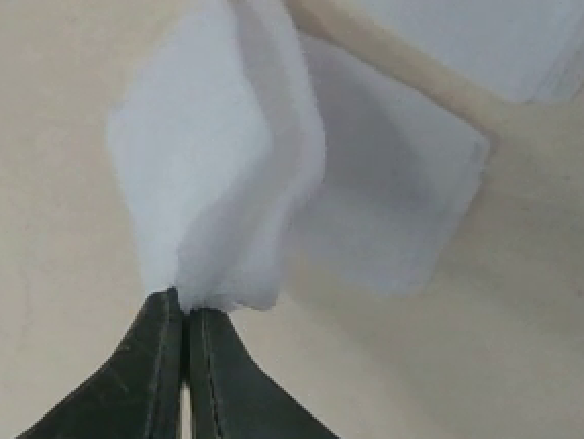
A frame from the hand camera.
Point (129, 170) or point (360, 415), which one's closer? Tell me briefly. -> Between point (360, 415) and point (129, 170), the one closer to the camera is point (129, 170).
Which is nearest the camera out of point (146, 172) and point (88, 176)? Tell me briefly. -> In the comparison between point (146, 172) and point (88, 176), the closer to the camera is point (146, 172).
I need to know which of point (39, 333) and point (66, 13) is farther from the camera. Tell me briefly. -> For point (39, 333) versus point (66, 13), the deeper object is point (39, 333).
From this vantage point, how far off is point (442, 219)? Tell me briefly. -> Along the camera's viewing axis, point (442, 219) is 6.3 inches out.
